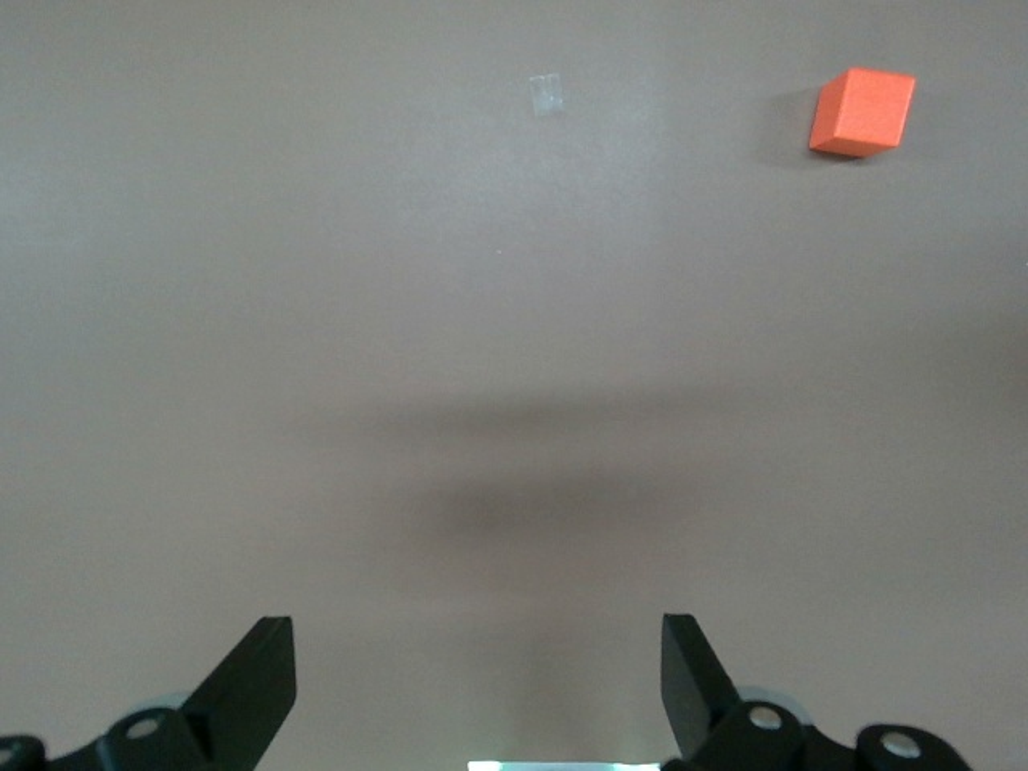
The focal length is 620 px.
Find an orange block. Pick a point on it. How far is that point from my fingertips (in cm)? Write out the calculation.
Where the fingertips would meet: pixel (479, 627), depth ≈ 16.4 cm
Orange block: pixel (861, 108), depth ≈ 45.8 cm
Forward = object depth − fingertip depth = 45.8 − 16.4 = 29.4 cm
Right of the fingertips ≈ 26.5 cm
Down from the fingertips ≈ -27.3 cm
Distance = √(forward² + right² + down²) = √(29.4² + 26.5² + (-27.3)²) = 48.1 cm
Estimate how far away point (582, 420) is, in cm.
56.0
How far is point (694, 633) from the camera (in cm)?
13.9
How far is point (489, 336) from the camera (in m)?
0.548
